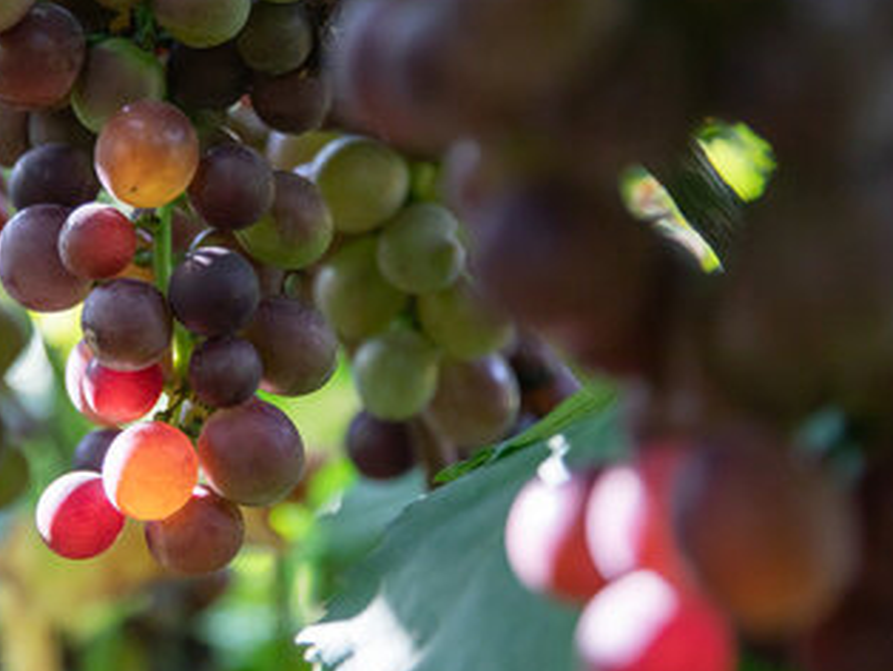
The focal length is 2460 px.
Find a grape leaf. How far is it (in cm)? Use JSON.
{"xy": [462, 612], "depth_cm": 40.9}
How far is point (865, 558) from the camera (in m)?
0.257
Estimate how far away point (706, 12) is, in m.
0.255
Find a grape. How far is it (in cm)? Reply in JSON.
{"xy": [766, 533], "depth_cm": 24.2}
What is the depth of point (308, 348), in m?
0.460
